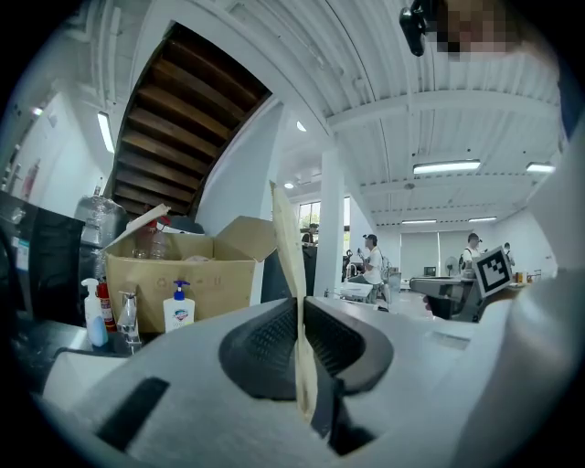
Is it the case that the spot at pixel (223,126) is closer to the camera than the spot at pixel (381,236)?
yes
Are the camera and the spot at pixel (390,206) separated by more than 2 m?
yes
How far back from the lens is the spot at pixel (312,199)? Answer in meters. Number only.
7.07
Estimate the camera's range to the spot at pixel (287,150). Answer in meters. Number only.
4.74
What distance separates the spot at pixel (241,277) from the camera? Answer in meters. Number only.
0.51
So how far away from us is the spot at pixel (209,202) in this picture? Answer in meters. Number only.
1.67
